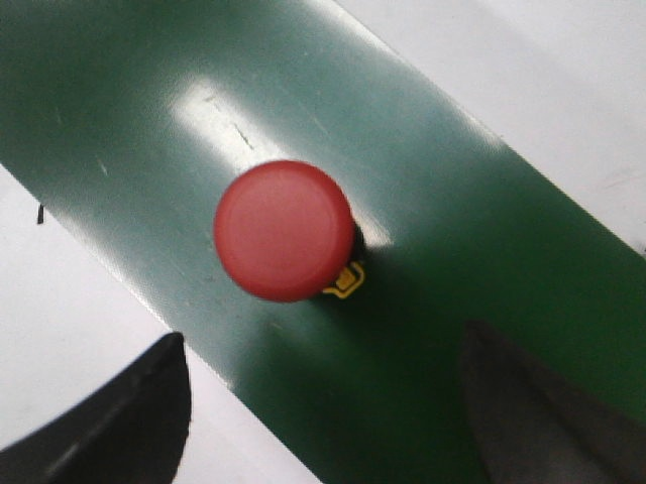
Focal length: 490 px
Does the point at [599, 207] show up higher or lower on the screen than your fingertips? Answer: Higher
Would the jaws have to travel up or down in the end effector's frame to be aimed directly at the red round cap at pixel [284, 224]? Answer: Up
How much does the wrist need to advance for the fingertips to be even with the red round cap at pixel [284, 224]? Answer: 1.0 cm
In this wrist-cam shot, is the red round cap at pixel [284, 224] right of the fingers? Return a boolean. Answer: False
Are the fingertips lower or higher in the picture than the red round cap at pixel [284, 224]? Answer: Lower
